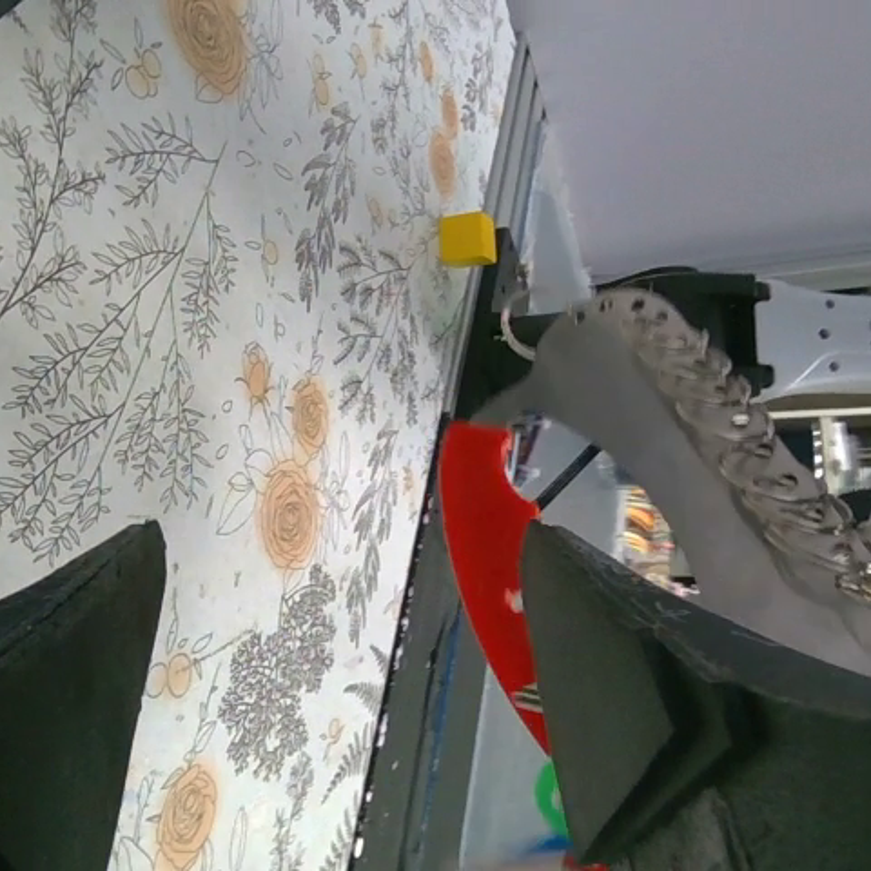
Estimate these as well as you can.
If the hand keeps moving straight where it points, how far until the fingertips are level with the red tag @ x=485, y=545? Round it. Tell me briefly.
3 centimeters ahead.
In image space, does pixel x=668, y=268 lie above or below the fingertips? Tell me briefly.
Pixel x=668, y=268 appears above the fingertips in the image.
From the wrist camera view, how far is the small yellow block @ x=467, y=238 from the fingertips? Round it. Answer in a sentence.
It measures 33 centimeters.
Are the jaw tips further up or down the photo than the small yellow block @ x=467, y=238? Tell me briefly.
The jaw tips are further down in the photo.
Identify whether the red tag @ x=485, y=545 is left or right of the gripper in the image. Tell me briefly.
Easy: right.
